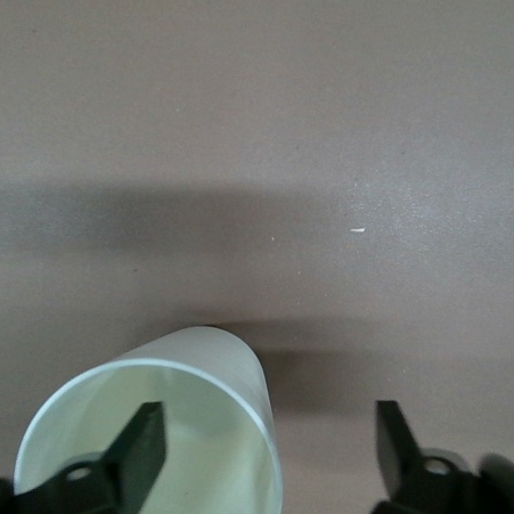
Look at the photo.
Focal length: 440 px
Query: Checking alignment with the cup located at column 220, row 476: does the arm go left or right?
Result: left
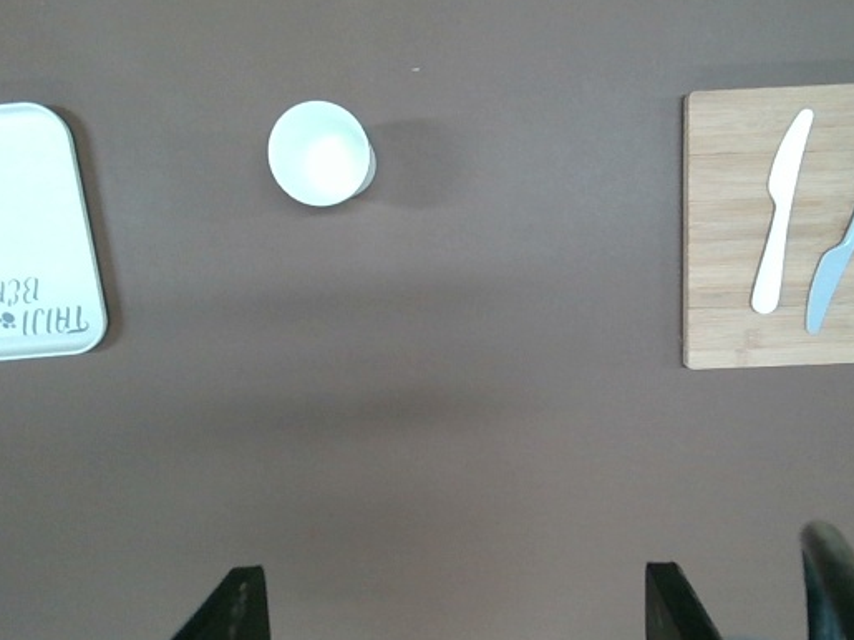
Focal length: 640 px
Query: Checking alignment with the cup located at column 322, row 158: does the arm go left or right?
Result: left
